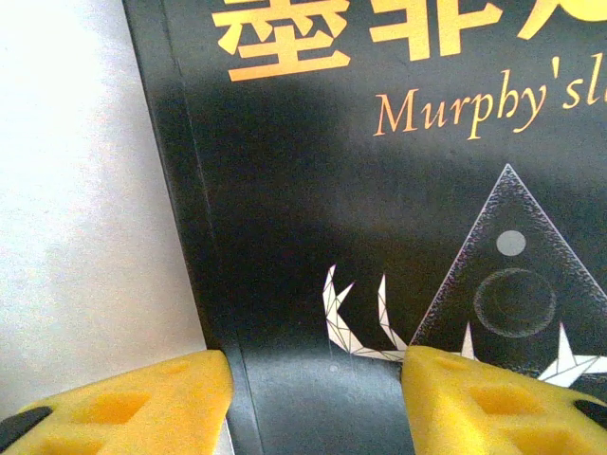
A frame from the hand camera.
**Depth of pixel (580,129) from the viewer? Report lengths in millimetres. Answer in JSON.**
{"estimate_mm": 76}

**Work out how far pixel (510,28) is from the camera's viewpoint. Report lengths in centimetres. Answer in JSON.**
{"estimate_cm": 7.1}

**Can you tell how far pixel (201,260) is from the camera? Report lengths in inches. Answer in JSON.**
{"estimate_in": 3.2}

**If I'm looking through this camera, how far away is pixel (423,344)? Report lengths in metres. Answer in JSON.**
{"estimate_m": 0.089}

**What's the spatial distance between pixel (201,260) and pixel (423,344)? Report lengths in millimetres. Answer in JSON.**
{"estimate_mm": 56}

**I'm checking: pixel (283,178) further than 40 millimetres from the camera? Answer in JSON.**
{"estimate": true}

